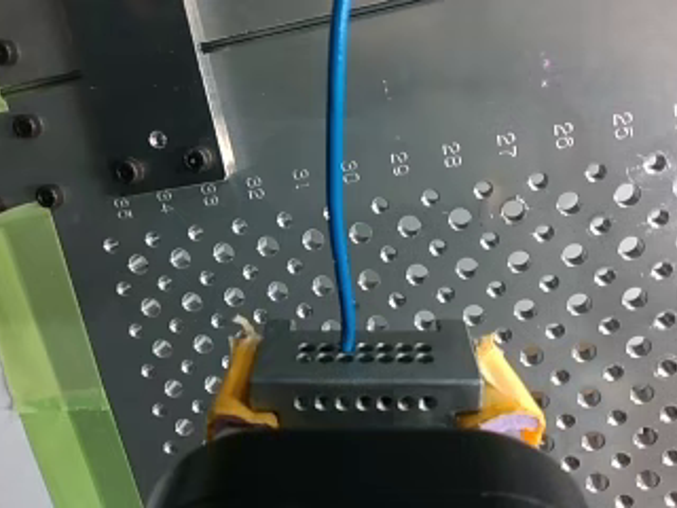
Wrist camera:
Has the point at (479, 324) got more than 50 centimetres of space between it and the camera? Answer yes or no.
No

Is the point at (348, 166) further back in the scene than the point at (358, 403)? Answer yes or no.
Yes

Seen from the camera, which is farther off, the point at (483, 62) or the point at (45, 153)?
The point at (45, 153)

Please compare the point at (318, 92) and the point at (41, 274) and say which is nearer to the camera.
The point at (318, 92)

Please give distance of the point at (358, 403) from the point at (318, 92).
16.1 centimetres

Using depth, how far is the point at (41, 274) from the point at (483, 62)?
21.1 centimetres

